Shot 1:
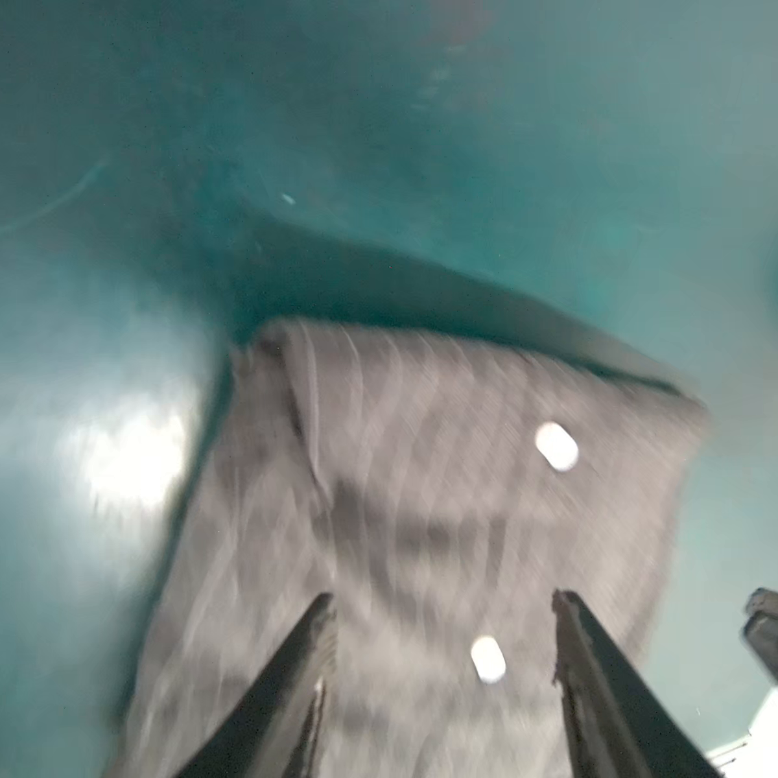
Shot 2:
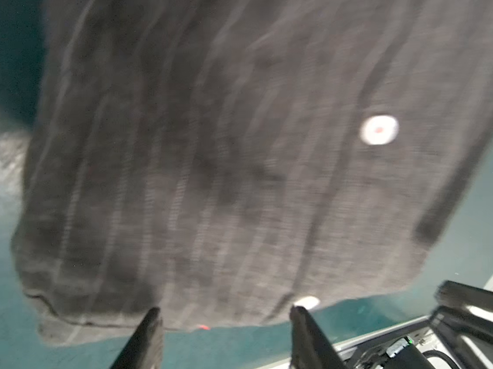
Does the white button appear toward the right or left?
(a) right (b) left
(a)
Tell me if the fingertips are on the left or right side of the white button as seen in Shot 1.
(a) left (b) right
(a)
